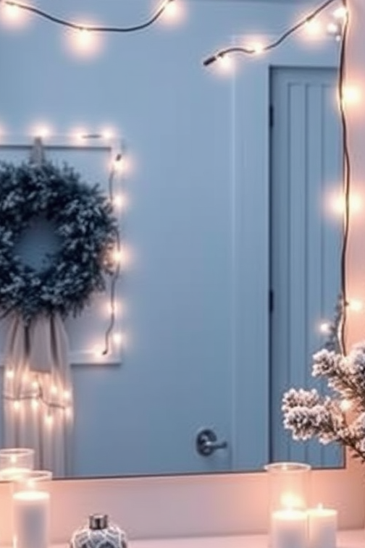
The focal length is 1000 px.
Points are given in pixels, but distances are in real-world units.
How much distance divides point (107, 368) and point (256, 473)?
457mm

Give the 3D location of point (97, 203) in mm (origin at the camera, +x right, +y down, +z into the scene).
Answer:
(-204, -169, 2425)

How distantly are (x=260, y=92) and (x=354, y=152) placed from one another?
0.93 feet

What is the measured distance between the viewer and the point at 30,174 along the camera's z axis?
239 centimetres

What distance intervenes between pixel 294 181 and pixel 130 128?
0.42 metres

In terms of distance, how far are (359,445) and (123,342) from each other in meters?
0.62

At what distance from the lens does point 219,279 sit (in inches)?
96.5

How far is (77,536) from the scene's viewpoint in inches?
87.4

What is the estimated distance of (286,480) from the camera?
237 cm

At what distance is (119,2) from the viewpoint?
2.43 metres

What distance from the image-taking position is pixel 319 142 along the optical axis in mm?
2489

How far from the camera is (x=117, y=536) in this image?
2.22 m

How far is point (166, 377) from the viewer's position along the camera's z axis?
2.44 metres

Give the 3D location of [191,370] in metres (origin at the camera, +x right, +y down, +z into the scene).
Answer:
(0.02, 0.24, 2.44)

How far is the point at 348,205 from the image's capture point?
2501 mm

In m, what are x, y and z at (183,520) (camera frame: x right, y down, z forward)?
(0.00, 0.61, 2.46)

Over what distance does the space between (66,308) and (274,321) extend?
510 millimetres

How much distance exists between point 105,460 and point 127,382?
20 cm
